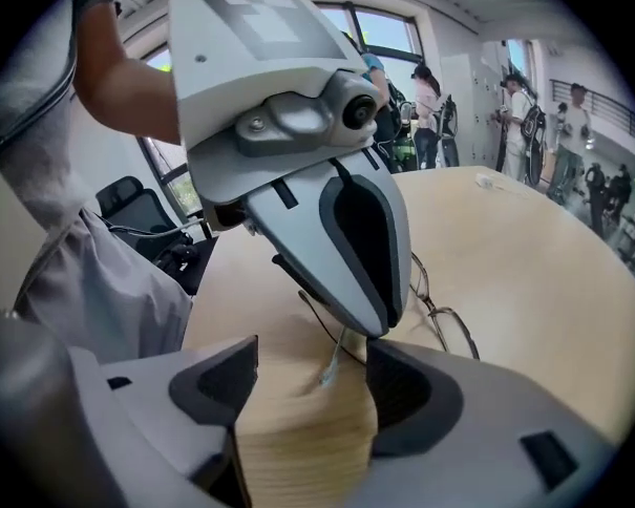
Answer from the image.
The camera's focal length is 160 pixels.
### Depth reading at the spot at pixel x=330, y=250?
Approximately 9 centimeters.

### dist the spot at pixel x=369, y=164 to the spot at pixel x=330, y=250?
I get 7 centimeters.

### The spot at pixel x=400, y=210 — depth?
About 11 centimeters from the camera.

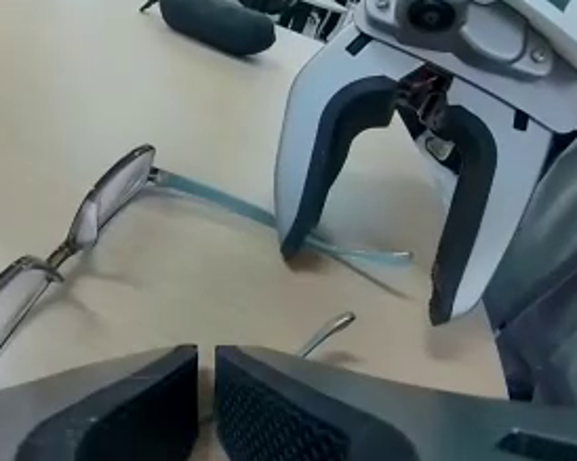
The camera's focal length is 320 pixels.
### Depth reading at the spot at pixel x=300, y=129?
Approximately 14 centimeters.

### dist the spot at pixel x=213, y=217 to the spot at pixel x=302, y=230?
I get 4 centimeters.

### The spot at pixel x=314, y=184 — depth?
About 14 centimeters from the camera.

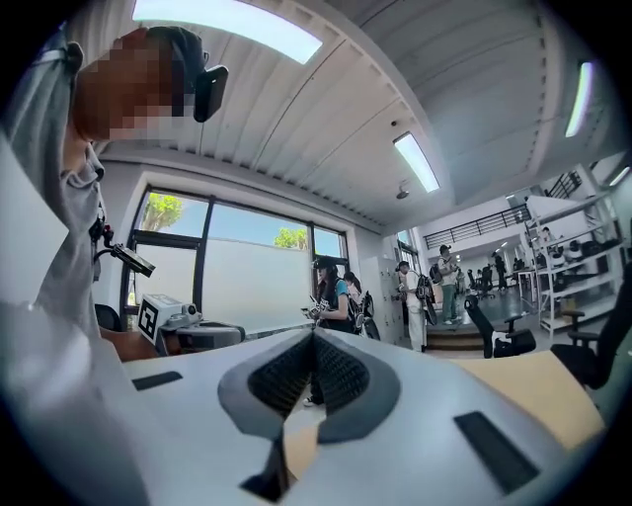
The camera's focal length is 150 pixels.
### Depth reading at the spot at pixel x=220, y=195?
Approximately 162 centimeters.

### dist the spot at pixel x=220, y=195 to the spot at pixel x=262, y=153?
I get 73 centimeters.

### The spot at pixel x=226, y=292 — depth?
About 156 centimeters from the camera.

